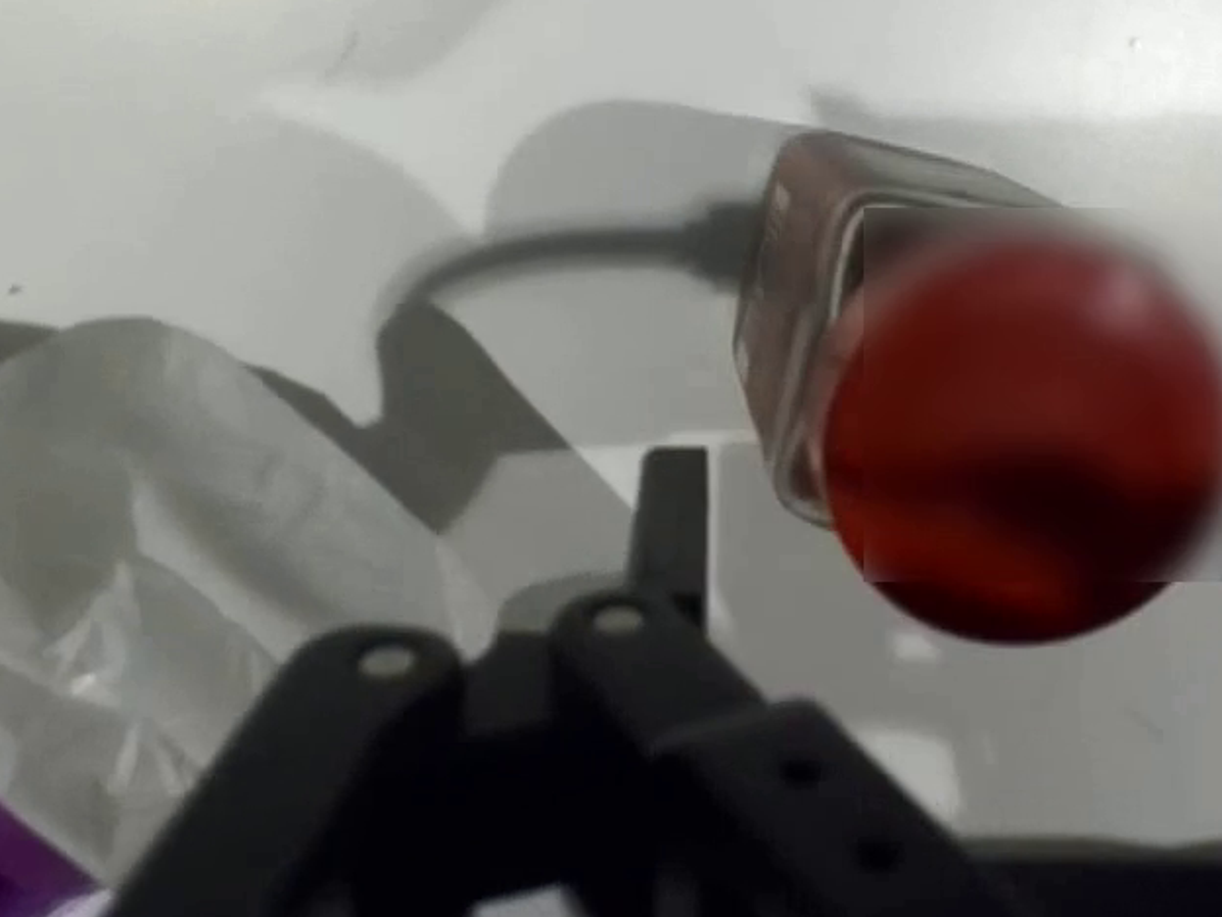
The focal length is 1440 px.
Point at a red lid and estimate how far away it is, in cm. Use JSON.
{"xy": [1025, 443], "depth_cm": 14.6}
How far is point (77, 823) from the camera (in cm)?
17.3
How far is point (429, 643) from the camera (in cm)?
11.7
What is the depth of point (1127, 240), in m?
0.252
